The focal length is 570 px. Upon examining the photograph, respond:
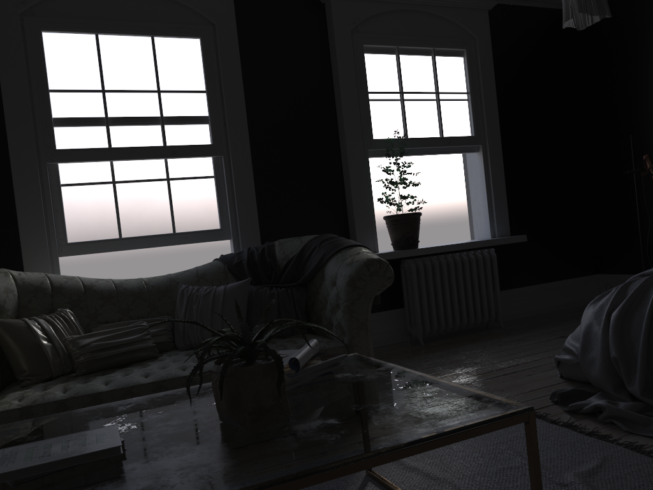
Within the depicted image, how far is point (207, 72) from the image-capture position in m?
4.80

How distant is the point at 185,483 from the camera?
1.31 m

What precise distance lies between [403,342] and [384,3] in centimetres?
330

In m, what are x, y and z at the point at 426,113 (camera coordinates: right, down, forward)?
(1.01, -1.44, 5.71)

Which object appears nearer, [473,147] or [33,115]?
[33,115]

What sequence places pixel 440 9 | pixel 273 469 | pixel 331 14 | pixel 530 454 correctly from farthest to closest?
pixel 440 9 > pixel 331 14 > pixel 530 454 > pixel 273 469

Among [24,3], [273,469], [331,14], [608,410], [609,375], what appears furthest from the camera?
[331,14]

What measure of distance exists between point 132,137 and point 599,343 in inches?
146

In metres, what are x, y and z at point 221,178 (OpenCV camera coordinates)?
(-0.91, -0.67, 4.88)

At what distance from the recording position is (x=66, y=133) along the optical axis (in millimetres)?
4373

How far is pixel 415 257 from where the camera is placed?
573 cm

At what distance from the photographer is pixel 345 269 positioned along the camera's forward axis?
3690 mm

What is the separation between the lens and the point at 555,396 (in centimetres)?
330

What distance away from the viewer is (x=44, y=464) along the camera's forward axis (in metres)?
1.39

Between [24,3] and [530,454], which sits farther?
[24,3]

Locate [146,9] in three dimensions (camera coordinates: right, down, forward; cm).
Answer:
(-147, -202, 462)

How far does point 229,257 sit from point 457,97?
121 inches

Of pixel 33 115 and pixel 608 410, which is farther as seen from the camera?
pixel 33 115

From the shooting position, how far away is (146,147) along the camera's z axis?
4.59m

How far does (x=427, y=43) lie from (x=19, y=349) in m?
4.58

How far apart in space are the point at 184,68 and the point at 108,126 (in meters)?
0.81

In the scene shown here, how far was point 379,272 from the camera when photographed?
3645 millimetres

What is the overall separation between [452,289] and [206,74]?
299 centimetres
